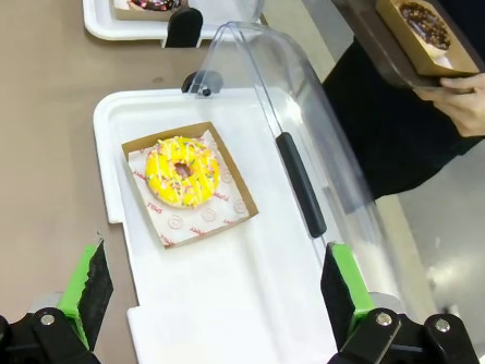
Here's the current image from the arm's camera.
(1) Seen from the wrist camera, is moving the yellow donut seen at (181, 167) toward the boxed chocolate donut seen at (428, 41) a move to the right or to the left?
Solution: right
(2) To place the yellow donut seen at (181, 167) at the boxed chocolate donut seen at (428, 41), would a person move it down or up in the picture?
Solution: up
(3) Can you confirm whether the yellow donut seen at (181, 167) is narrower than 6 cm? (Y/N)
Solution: N.
